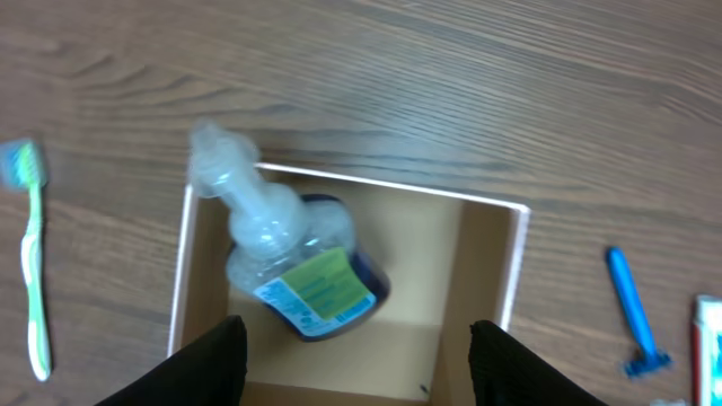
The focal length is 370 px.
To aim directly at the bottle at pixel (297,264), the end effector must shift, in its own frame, down.
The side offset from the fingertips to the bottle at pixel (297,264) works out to 3.5 cm left.
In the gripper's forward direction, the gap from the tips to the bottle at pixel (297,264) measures 9.7 cm.
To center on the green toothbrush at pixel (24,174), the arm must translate left.
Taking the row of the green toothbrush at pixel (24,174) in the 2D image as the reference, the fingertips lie below it.
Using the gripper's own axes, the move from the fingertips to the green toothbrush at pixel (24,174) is 25.9 cm left, 3.0 cm down and 18.8 cm forward.
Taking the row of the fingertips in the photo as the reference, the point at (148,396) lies below it.
